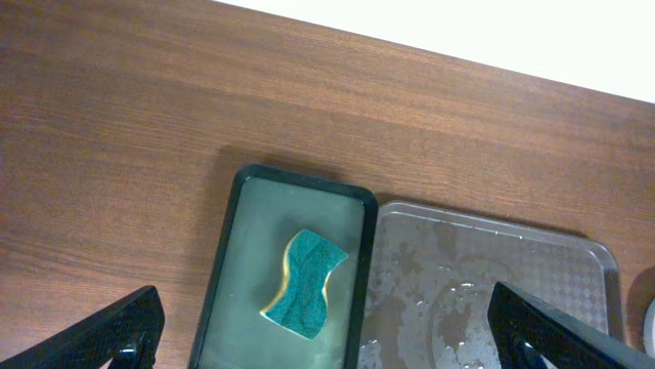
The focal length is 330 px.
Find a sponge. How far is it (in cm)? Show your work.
Pixel: (297, 309)
Opposite edges: (287, 329), (323, 238)
Size in the image = sqrt((323 - 287)^2 + (329 - 238)^2) = 98 px
Real size: about 11.3 cm
Depth = focal length * real size / size in the image = 330 * 11.3 / 98 = 38.1 cm
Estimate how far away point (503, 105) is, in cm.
57.4
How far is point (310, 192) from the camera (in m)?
0.459
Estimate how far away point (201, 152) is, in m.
0.448
